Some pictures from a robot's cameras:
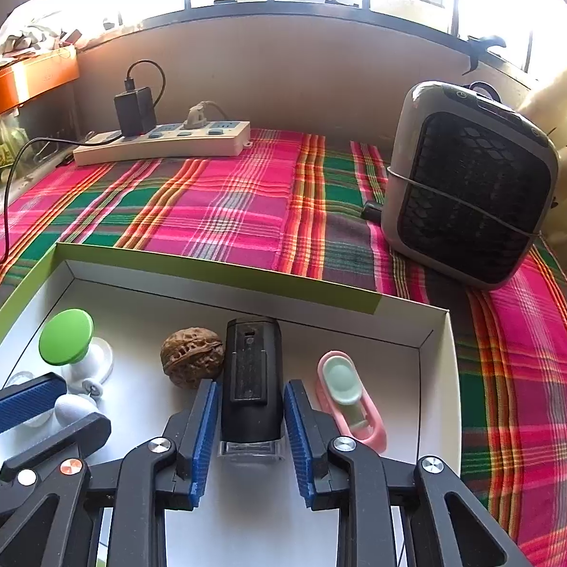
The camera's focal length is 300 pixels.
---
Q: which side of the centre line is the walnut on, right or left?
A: left
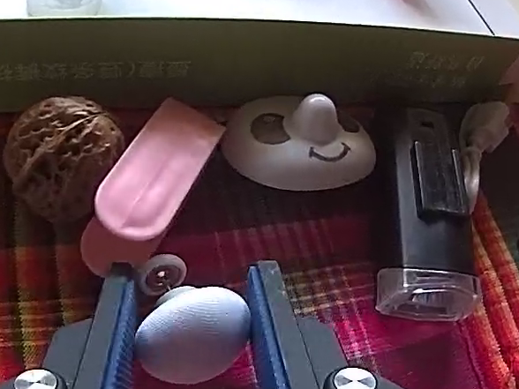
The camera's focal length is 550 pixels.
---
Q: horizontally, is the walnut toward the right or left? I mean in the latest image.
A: left
